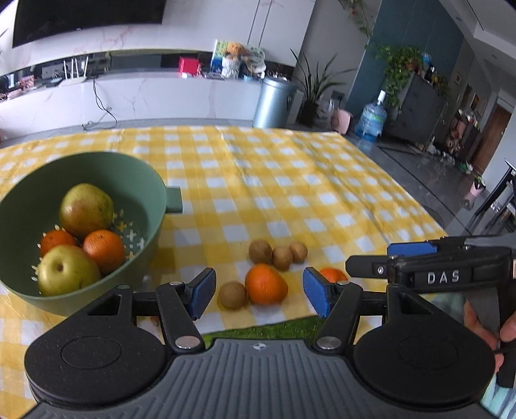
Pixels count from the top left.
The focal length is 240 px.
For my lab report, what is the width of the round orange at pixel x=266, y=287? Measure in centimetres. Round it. 4 centimetres.
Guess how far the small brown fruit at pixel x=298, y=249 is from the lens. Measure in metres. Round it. 0.29 metres.
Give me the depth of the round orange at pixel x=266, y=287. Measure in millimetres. 216 millimetres.
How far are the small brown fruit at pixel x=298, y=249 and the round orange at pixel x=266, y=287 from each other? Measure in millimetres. 87 millimetres.
